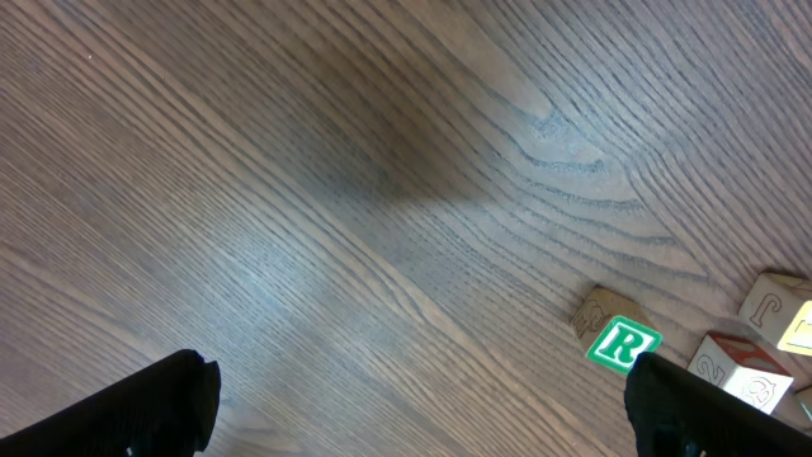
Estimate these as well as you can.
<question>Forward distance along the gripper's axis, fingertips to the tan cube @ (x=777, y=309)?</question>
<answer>Around 10.1 centimetres</answer>
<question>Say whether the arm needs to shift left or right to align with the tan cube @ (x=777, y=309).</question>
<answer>Right</answer>
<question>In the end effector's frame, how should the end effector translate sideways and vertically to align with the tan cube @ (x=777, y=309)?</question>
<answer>Right 19.2 centimetres, down 5.7 centimetres</answer>
